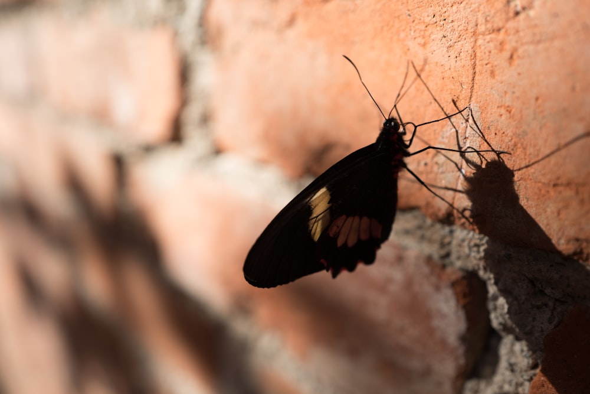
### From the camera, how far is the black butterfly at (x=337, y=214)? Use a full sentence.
Measured from the camera, the black butterfly at (x=337, y=214) is 0.149m away.

